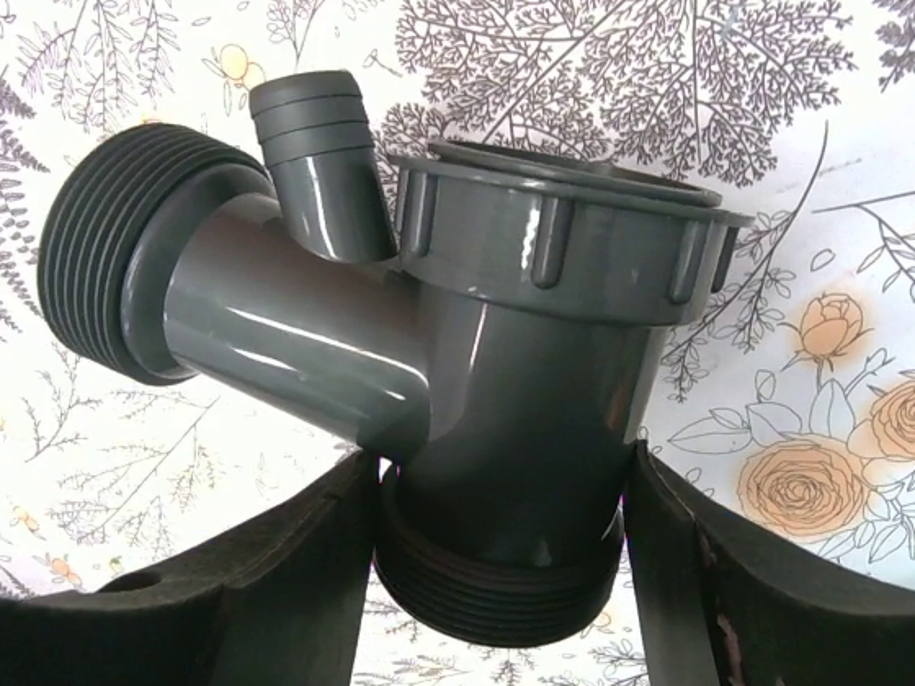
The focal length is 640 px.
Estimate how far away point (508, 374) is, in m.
0.112
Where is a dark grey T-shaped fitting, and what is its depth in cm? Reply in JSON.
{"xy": [492, 365], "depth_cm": 11.2}
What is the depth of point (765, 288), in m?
0.182
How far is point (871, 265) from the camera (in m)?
0.172
